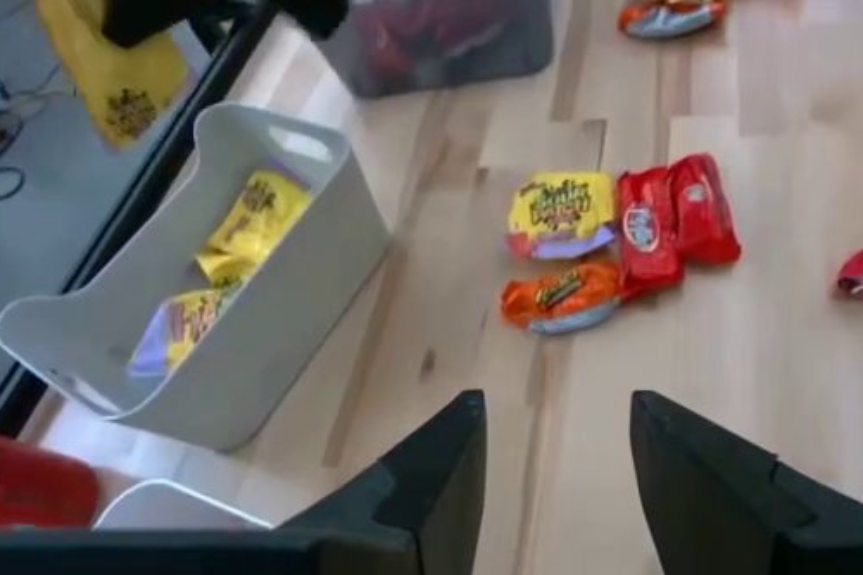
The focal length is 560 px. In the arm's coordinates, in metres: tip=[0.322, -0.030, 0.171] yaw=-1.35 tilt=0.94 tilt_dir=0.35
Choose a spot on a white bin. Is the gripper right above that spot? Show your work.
White bin: at (73, 334)
Spot straight below the gripper: (603, 566)
Error right in the image ≈ -0.306 m
Error up in the image ≈ 0.132 m
Image right, in the arm's axes = (cos(yaw), sin(yaw)) = (cos(-1.35), sin(-1.35)) = (0.219, -0.976)
Image up, in the arm's axes = (-sin(yaw), cos(yaw)) = (0.976, 0.219)
Move = error right × image right + error up × image up = -0.306 × (0.219, -0.976) + 0.132 × (0.976, 0.219) = (0.062, 0.328) m
New position = tip + move = (0.322, -0.030) + (0.062, 0.328) = (0.384, 0.298) m
Distance to move = √(0.062² + 0.328²) = 0.334 m
Lined up (within 0.02 m)? 0.334 ≥ 0.02, so no
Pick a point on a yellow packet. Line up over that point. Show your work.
Yellow packet: at (271, 204)
Spot straight below the gripper: (603, 566)
Error right in the image ≈ -0.203 m
Error up in the image ≈ 0.231 m
Image right, in the arm's axes = (cos(yaw), sin(yaw)) = (cos(-1.35), sin(-1.35)) = (0.219, -0.976)
Image up, in the arm's axes = (-sin(yaw), cos(yaw)) = (0.976, 0.219)
Move = error right × image right + error up × image up = -0.203 × (0.219, -0.976) + 0.231 × (0.976, 0.219) = (0.181, 0.249) m
New position = tip + move = (0.322, -0.030) + (0.181, 0.249) = (0.503, 0.219) m
Distance to move = √(0.181² + 0.249²) = 0.308 m
Lined up to begin with (within 0.02 m)? 0.308 ≥ 0.02, so no
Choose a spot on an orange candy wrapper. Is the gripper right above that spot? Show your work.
Orange candy wrapper: at (563, 303)
Spot straight below the gripper: (603, 566)
Error right in the image ≈ -0.008 m
Error up in the image ≈ 0.132 m
Image right, in the arm's axes = (cos(yaw), sin(yaw)) = (cos(-1.35), sin(-1.35)) = (0.219, -0.976)
Image up, in the arm's axes = (-sin(yaw), cos(yaw)) = (0.976, 0.219)
Move = error right × image right + error up × image up = -0.008 × (0.219, -0.976) + 0.132 × (0.976, 0.219) = (0.127, 0.037) m
New position = tip + move = (0.322, -0.030) + (0.127, 0.037) = (0.449, 0.007) m
Distance to move = √(0.127² + 0.037²) = 0.132 m
Lined up (within 0.02 m)? 0.132 ≥ 0.02, so no
